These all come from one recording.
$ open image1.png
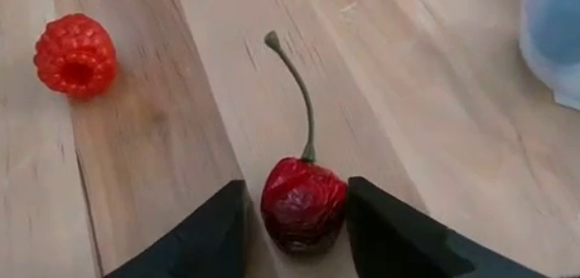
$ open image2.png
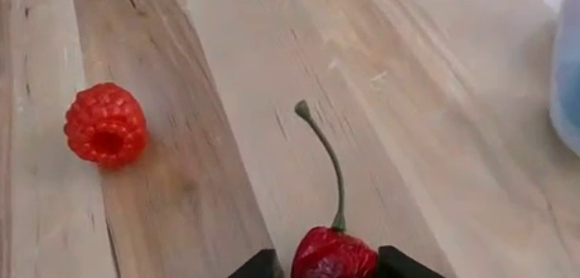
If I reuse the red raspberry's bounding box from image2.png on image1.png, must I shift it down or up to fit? up
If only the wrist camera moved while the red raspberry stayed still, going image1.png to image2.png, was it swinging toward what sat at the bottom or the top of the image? the top
